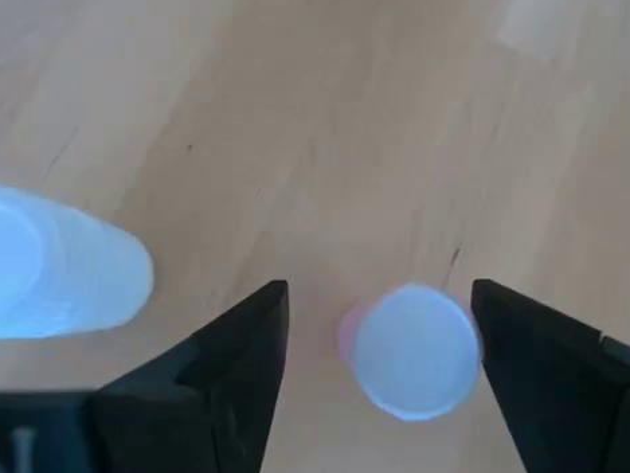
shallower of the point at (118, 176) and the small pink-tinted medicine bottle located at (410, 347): The small pink-tinted medicine bottle located at (410, 347).
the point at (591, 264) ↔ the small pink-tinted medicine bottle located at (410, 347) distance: 4 inches.
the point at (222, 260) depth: 6 inches.
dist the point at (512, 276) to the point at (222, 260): 4 inches.
